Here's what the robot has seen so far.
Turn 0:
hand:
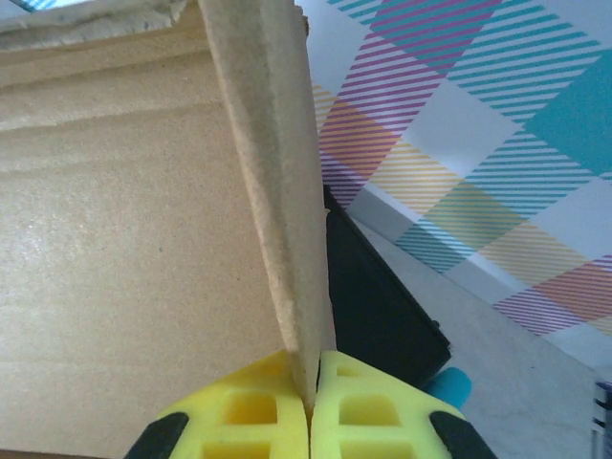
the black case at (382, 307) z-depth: 44 cm.
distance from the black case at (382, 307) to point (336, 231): 11 cm.
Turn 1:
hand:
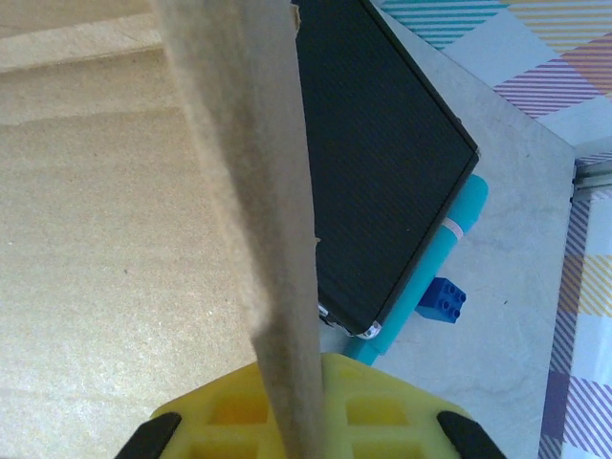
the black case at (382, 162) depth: 28 cm.
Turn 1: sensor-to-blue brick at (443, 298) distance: 34 cm.
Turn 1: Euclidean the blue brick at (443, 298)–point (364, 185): 15 cm.
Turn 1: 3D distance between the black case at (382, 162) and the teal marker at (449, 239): 12 cm.
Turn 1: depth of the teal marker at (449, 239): 35 cm.
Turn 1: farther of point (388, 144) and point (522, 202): Point (522, 202).
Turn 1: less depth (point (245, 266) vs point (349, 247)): Point (245, 266).
